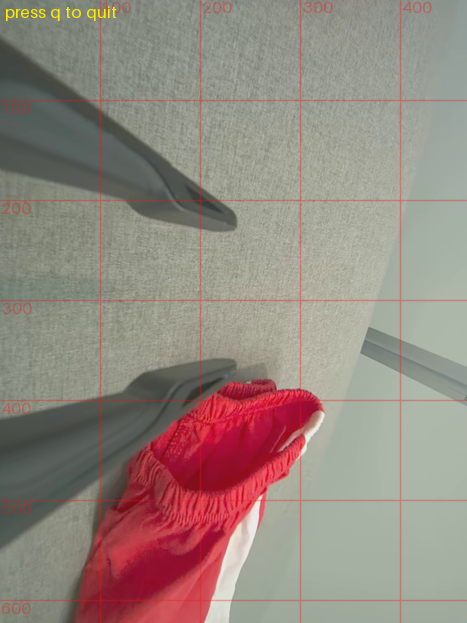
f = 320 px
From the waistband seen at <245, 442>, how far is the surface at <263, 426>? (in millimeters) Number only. 15
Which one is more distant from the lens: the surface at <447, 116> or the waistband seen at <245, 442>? surface at <447, 116>
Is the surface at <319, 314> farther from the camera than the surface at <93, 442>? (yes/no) yes
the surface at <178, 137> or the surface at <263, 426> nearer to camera surface at <178, 137>
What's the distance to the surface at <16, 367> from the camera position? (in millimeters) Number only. 139
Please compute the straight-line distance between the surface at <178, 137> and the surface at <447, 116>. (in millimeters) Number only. 662
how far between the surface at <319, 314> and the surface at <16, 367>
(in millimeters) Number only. 218
